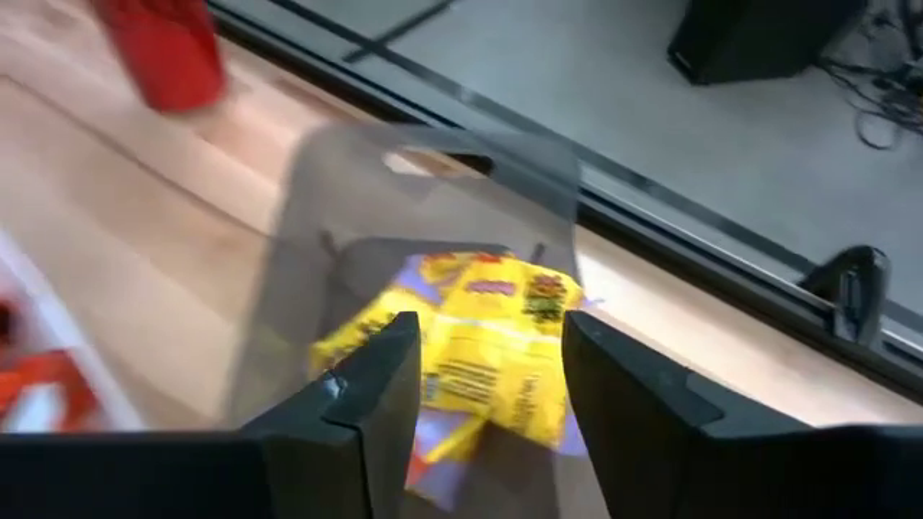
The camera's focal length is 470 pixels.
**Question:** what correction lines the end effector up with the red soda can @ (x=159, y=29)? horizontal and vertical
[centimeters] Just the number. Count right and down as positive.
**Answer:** -19.7, -8.6

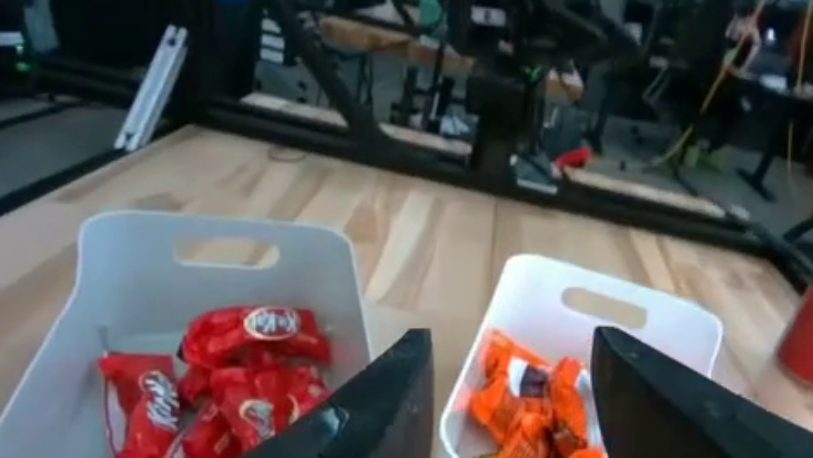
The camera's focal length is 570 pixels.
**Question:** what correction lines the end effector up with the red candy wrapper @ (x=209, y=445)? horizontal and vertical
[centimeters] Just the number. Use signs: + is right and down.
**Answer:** -12.7, +10.7

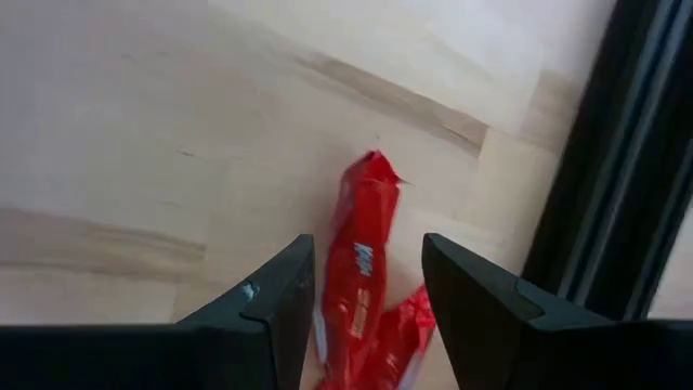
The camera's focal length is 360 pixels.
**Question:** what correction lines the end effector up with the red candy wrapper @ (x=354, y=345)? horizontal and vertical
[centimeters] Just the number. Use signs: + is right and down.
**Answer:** -0.7, +3.7

